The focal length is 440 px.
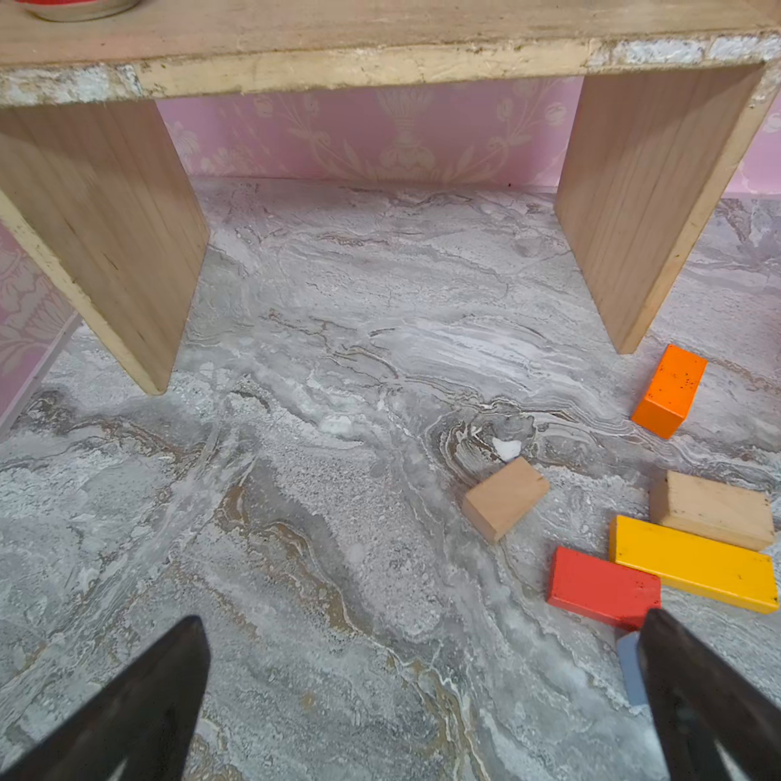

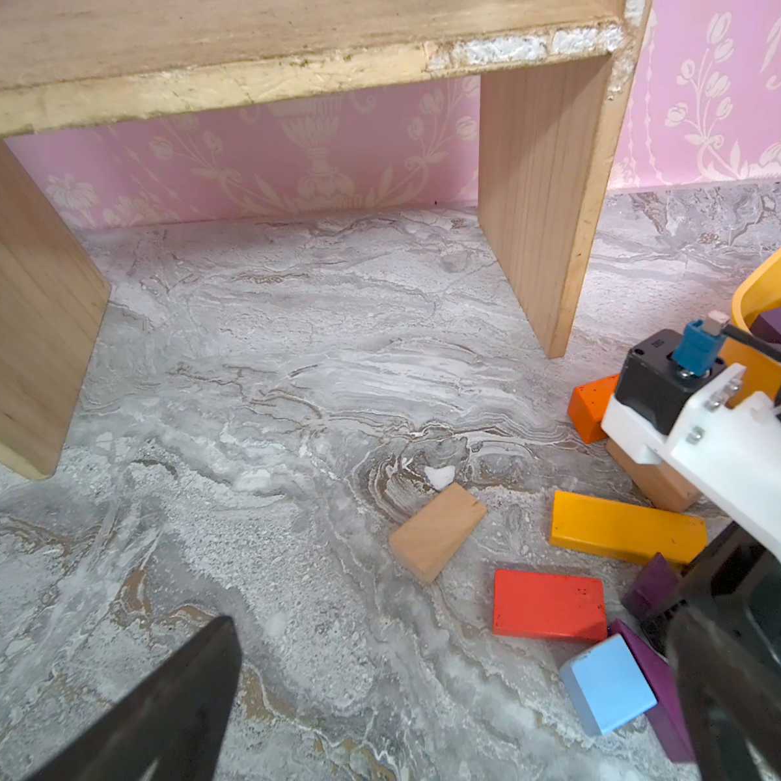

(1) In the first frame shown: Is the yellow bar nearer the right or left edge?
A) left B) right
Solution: B) right
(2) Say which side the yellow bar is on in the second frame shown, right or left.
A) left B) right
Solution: B) right
